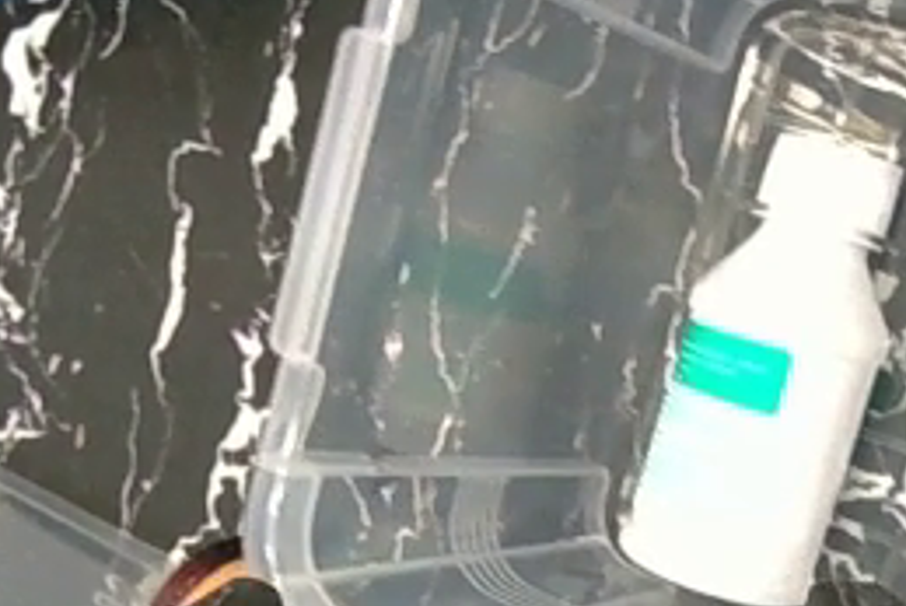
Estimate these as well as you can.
(1) How much is the width of the white bottle? Measure in cm. Number only.
Solution: 4.1
(2) Quick question, how long is the white bottle? Measure in cm. Number only.
Solution: 10.5
